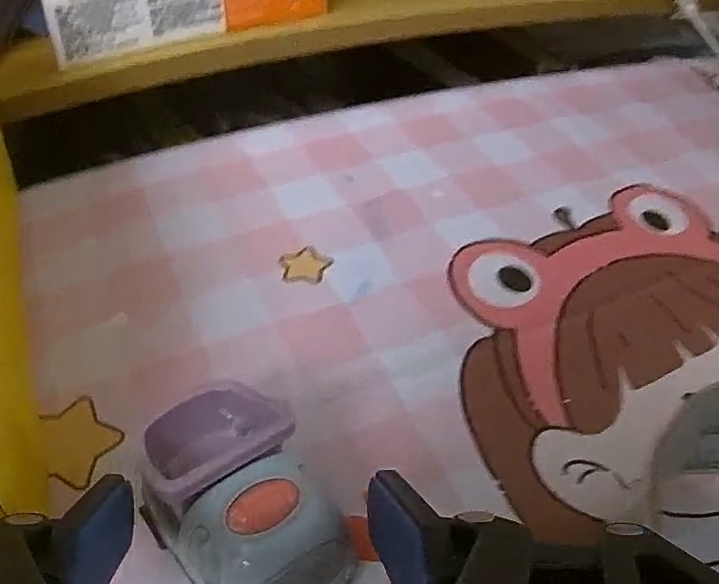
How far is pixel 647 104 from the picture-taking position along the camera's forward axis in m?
0.372

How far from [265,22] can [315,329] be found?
7.28 inches

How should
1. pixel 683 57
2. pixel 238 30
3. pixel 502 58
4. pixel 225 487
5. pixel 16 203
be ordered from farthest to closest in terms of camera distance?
1. pixel 502 58
2. pixel 683 57
3. pixel 238 30
4. pixel 16 203
5. pixel 225 487

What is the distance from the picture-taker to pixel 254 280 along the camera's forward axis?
25.3 cm

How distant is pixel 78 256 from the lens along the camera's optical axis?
0.857 ft

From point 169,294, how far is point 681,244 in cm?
21.8

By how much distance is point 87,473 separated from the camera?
0.624 ft

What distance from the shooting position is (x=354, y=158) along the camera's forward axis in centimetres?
31.5

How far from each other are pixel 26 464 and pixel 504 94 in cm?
31.0

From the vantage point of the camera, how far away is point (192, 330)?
0.234m

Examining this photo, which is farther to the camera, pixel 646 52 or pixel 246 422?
pixel 646 52

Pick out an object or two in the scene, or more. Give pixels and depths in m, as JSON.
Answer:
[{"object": "small grey-blue toy car", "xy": [244, 515], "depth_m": 0.141}, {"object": "low wooden shelf", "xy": [344, 12], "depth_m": 0.353}]

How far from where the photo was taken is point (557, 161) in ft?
1.046

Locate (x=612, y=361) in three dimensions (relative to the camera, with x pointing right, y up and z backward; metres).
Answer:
(0.091, -0.024, -0.230)

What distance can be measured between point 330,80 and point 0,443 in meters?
0.389

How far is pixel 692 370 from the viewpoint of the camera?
0.746 feet

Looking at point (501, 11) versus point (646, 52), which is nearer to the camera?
point (501, 11)

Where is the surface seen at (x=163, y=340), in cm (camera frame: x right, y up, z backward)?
(-6.8, -1.7, -23.0)
